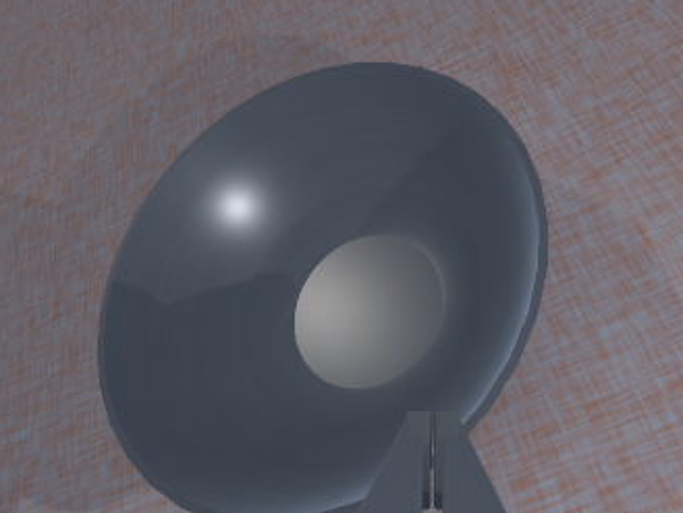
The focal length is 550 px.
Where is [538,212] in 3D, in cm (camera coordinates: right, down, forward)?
(6.4, -1.4, 17.0)

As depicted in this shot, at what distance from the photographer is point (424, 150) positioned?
244 mm

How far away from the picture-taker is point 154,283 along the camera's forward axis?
257mm

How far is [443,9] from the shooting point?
0.32m

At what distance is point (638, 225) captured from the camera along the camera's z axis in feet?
0.71

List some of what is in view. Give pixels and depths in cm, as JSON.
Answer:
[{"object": "bowl", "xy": [320, 291], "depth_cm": 26.9}]

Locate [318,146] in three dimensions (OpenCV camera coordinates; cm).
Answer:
(-0.9, -5.3, 26.7)

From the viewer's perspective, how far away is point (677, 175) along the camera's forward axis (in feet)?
0.71

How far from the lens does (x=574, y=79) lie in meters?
0.26

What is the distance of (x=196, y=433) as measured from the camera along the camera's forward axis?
8.87 inches

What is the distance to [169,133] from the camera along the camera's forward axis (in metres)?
0.38
